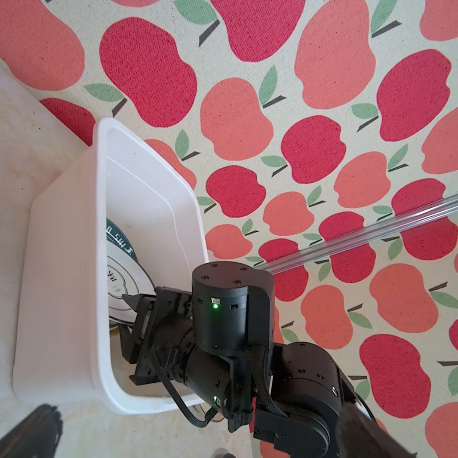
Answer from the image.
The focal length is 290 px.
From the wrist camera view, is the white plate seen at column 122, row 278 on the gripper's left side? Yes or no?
Yes.
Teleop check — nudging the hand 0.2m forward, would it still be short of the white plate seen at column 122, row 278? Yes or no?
Yes.
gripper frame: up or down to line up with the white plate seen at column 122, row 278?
Down.
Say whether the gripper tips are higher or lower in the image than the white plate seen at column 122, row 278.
Lower.
